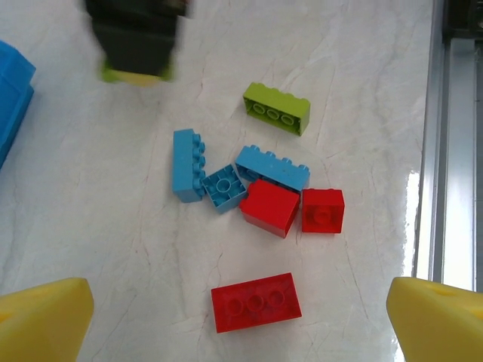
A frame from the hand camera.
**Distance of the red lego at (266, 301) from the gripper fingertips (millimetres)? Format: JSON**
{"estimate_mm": 140}

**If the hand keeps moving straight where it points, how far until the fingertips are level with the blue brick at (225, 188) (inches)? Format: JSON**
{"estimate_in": 6.9}

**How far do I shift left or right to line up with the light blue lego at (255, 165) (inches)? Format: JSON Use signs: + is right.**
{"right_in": 0.6}

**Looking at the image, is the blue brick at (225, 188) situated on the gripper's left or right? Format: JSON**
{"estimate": "left"}

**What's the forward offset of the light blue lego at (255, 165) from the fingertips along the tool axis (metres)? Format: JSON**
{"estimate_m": 0.168}

